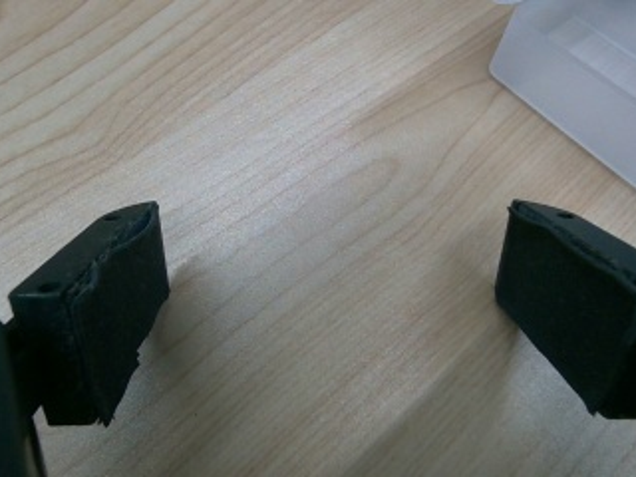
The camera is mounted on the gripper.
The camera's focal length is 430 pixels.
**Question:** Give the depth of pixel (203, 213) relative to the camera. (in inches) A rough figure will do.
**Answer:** 4 inches

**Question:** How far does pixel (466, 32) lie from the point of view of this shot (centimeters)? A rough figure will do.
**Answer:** 14 centimeters

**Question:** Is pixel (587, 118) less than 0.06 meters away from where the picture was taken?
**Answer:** no

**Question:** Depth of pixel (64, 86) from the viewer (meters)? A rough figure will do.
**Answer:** 0.12 meters

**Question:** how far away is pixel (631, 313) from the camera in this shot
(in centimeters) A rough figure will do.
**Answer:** 6 centimeters

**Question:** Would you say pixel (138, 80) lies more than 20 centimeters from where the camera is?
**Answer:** no

